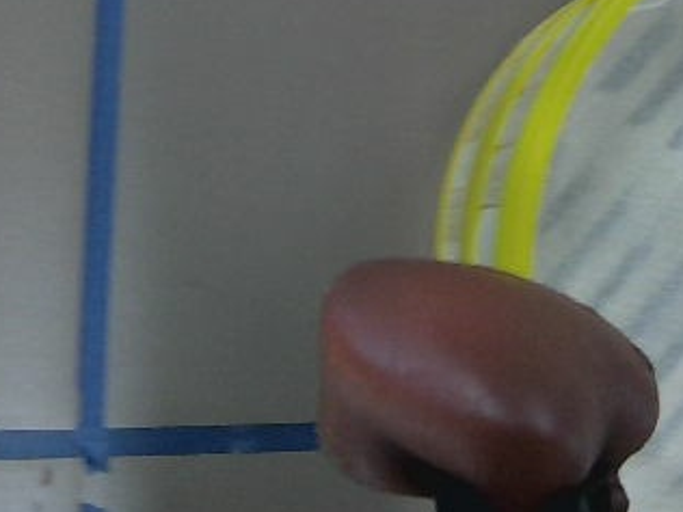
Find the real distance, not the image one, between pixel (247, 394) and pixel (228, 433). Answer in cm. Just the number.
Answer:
1.5
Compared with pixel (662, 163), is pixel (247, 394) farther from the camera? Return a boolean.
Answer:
True
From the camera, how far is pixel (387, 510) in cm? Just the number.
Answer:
37.6
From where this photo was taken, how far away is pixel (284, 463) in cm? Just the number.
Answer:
37.4
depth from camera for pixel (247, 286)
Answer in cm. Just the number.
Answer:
37.0
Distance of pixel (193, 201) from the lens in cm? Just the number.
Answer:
36.8
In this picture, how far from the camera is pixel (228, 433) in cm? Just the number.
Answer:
37.2
